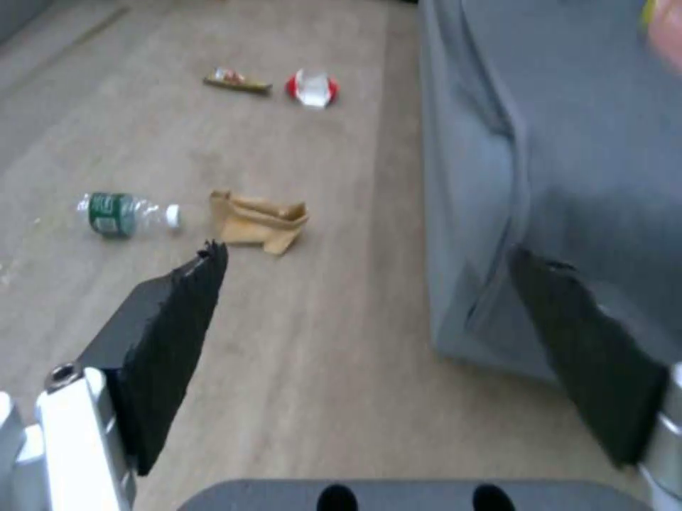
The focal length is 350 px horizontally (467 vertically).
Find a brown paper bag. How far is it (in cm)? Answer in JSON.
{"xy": [256, 223], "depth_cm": 66.9}
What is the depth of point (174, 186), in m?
0.760
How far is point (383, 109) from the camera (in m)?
1.047
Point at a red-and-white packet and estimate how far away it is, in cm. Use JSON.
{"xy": [312, 86], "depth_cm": 100.1}
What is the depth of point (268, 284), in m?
0.633
